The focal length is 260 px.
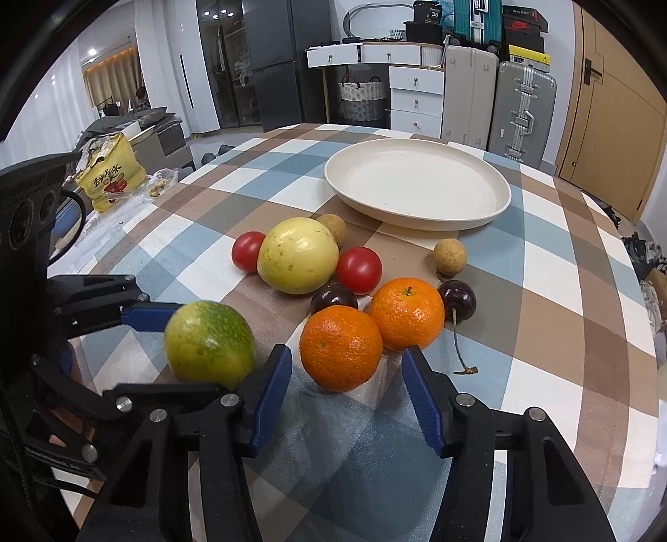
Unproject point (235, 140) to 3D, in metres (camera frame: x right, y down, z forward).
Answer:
(-1.129, -1.524, 2.126)

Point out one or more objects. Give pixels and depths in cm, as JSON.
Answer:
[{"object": "counter", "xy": [541, 317], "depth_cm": 15.4}]

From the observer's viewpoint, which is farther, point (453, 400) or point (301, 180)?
point (301, 180)

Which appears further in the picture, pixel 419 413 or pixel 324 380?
pixel 324 380

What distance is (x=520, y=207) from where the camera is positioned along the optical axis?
248 mm

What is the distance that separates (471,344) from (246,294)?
166 millimetres

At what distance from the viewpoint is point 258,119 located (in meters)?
2.120

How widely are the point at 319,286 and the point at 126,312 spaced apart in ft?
0.382

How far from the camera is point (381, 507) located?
0.093m

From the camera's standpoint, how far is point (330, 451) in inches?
4.55

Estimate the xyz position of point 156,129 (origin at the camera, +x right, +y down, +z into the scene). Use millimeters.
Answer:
(-1266, -1062, 1097)

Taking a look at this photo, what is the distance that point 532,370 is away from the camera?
0.130m

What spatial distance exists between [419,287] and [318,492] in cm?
12.5

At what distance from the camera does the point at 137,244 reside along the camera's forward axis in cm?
25.7

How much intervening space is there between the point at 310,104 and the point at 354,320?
7.237 feet

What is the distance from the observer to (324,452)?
116 mm

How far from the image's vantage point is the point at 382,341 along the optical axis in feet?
0.457

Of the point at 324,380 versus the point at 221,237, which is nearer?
the point at 324,380
